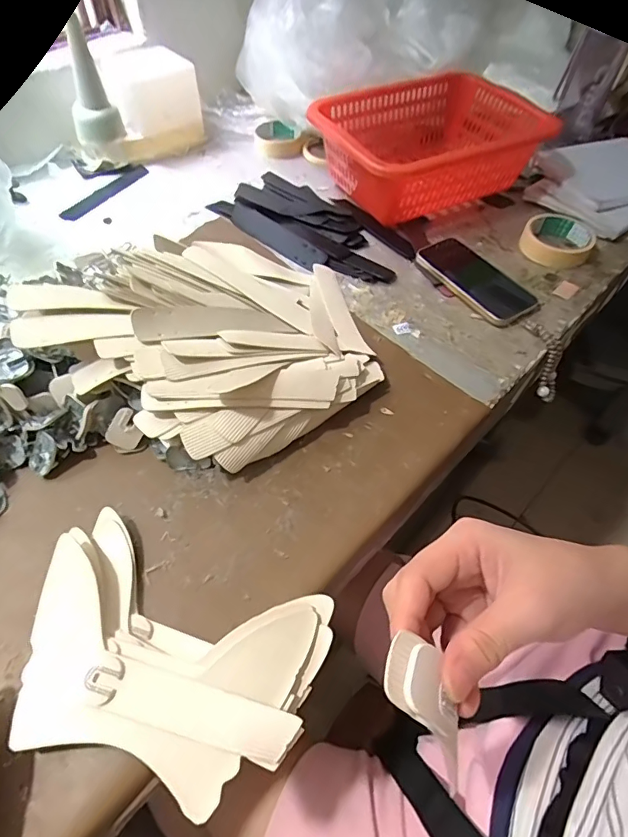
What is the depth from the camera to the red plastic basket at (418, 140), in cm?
71.4
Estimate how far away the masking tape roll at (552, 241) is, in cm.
66.4
